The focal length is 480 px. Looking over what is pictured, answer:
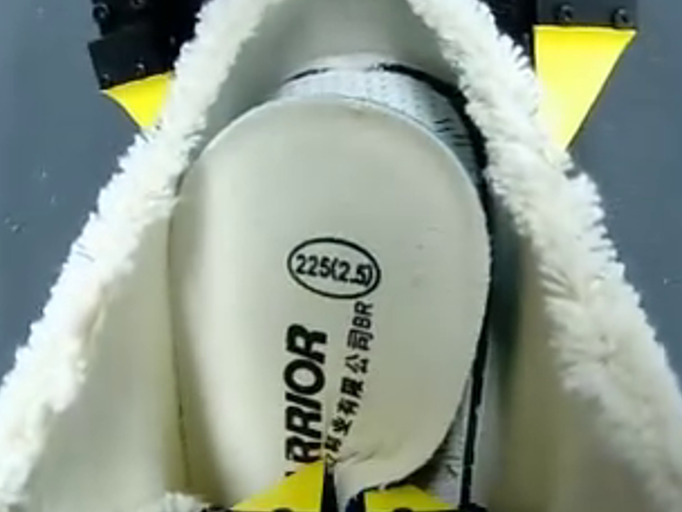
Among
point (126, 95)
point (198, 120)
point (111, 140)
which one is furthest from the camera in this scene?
point (111, 140)

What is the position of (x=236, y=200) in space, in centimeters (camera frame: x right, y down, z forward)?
(-1.8, -1.0, 8.2)

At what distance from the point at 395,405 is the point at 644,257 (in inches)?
2.97

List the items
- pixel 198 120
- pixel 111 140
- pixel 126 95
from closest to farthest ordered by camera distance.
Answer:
pixel 198 120
pixel 126 95
pixel 111 140

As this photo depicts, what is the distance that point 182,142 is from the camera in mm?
76

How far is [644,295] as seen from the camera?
0.103 m

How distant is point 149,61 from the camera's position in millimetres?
96

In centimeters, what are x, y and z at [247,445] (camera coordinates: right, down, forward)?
(-1.9, 3.8, 8.8)

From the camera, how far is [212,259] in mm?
84

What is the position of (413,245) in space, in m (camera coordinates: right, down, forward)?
(0.012, -0.002, 0.077)

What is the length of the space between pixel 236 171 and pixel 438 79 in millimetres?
42

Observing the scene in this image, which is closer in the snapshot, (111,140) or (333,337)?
(333,337)

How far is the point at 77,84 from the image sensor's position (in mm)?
136

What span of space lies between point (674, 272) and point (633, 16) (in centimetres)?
6.6

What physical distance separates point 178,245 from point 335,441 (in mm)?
48

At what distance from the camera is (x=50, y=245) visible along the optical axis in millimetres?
134

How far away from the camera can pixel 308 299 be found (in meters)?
0.083

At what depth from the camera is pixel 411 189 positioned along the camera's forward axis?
76mm

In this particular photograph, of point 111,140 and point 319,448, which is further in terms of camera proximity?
point 111,140

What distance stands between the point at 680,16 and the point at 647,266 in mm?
80

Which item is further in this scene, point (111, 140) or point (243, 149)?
point (111, 140)

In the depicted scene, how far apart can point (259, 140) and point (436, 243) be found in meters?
0.035

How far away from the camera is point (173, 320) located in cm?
8.7
